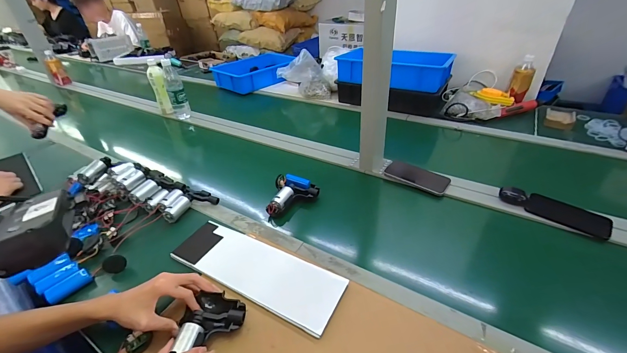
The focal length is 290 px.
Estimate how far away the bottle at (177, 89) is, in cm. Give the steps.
Edge pixels: (165, 58), (185, 119)
Real size ≈ 25.1 cm
Size in pixels = sqrt((185 - 165)^2 + (119 - 58)^2) = 64 px
Distance = focal length * real size / size in pixels = 290 * 25.1 / 64 = 113.7 cm
